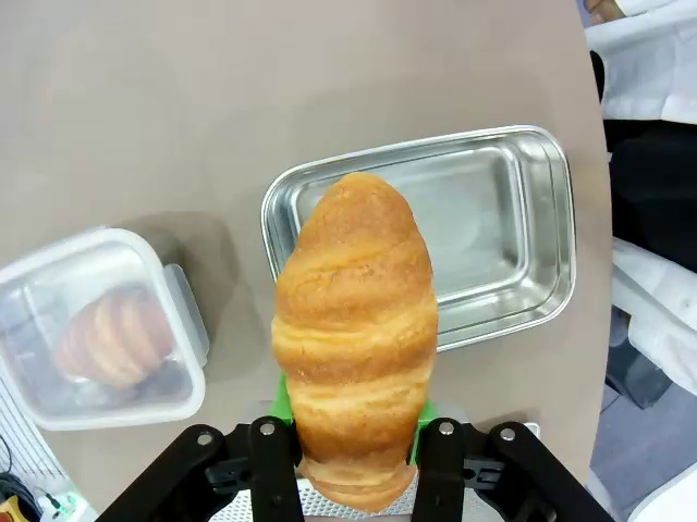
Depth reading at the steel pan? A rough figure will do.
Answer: 27 cm
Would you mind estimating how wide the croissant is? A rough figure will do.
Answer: 5 cm
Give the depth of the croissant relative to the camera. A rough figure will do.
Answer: 10 cm
